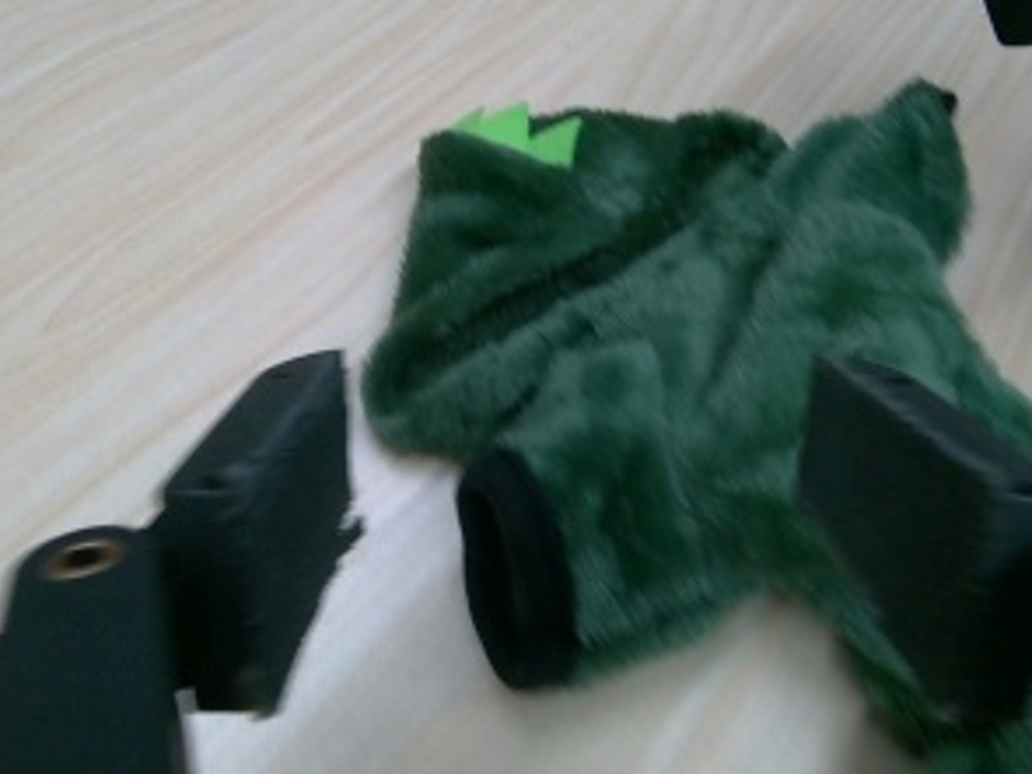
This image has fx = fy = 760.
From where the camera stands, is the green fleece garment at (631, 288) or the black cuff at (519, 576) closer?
The closer one is the black cuff.

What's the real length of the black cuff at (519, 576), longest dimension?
About 4.9 cm.

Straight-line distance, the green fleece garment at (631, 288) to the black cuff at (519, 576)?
8.0 cm or so.

